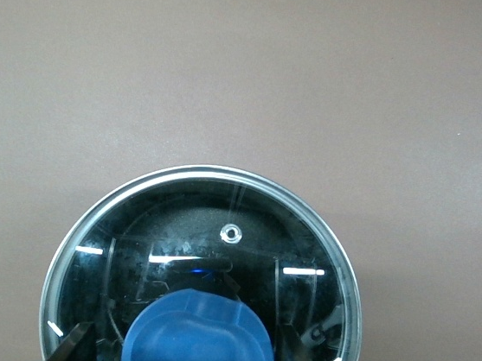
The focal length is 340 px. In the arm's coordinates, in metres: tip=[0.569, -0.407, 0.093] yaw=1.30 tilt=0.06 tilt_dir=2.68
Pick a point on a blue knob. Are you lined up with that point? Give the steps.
Blue knob: at (196, 349)
Spot straight below the gripper: (186, 333)
Offset right in the picture ≈ 0.005 m
Offset up in the picture ≈ 0.004 m
Picture right, in the arm's axes = (cos(yaw), sin(yaw)) = (cos(1.30), sin(1.30)) = (0.267, 0.964)
Picture up, in the arm's axes = (-sin(yaw), cos(yaw)) = (-0.964, 0.267)
Move = offset right × picture right + offset up × picture up = 0.005 × (0.267, 0.964) + 0.004 × (-0.964, 0.267) = (-0.003, 0.006) m
New position = tip + move = (0.569, -0.407) + (-0.003, 0.006) = (0.566, -0.401) m
Distance to move = √((-0.003)² + 0.006²) = 0.007 m
Lined up (within 0.02 m)? 0.007 < 0.02, so yes
